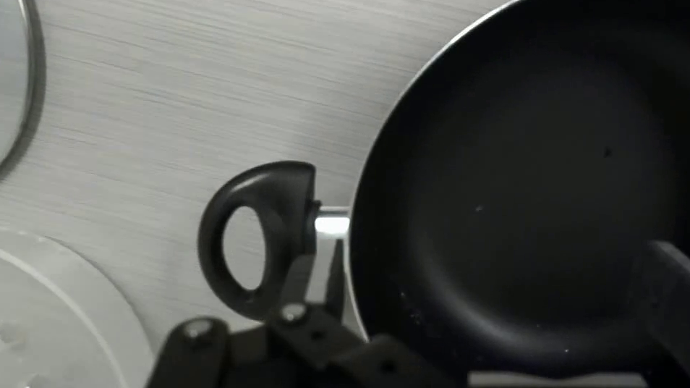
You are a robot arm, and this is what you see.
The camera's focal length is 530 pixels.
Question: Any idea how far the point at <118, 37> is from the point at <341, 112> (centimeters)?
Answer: Around 15.6 centimeters

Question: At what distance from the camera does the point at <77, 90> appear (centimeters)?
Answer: Around 38.0 centimeters

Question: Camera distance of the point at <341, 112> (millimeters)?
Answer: Around 346 millimeters

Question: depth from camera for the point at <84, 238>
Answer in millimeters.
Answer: Around 409 millimeters

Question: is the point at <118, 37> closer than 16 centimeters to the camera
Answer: No

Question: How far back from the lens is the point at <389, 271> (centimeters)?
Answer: Around 30.7 centimeters

